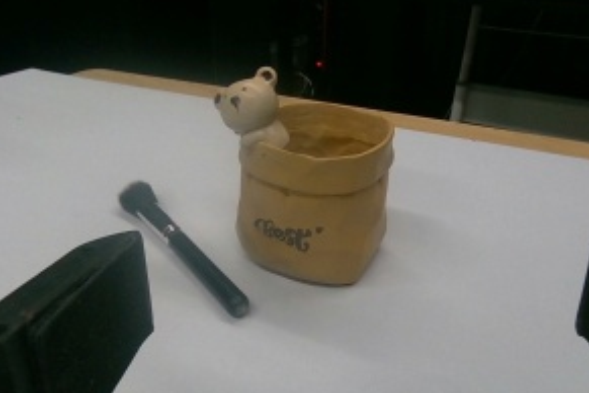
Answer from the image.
the tan bag-shaped pot at x=312, y=183 width (real) (inches) = 2.9
farther of the tan bag-shaped pot at x=312, y=183 and the makeup brush at x=136, y=199 = makeup brush
